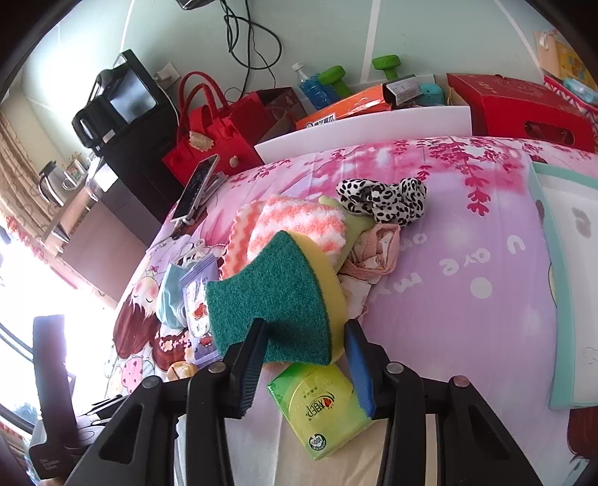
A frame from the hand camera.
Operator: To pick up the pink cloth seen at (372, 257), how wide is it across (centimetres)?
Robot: 3.5 centimetres
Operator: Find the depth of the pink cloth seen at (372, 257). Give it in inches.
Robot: 6.6 inches
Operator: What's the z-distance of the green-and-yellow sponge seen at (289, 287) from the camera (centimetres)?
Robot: 11.3 centimetres
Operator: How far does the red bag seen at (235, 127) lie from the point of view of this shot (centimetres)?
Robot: 38.5 centimetres
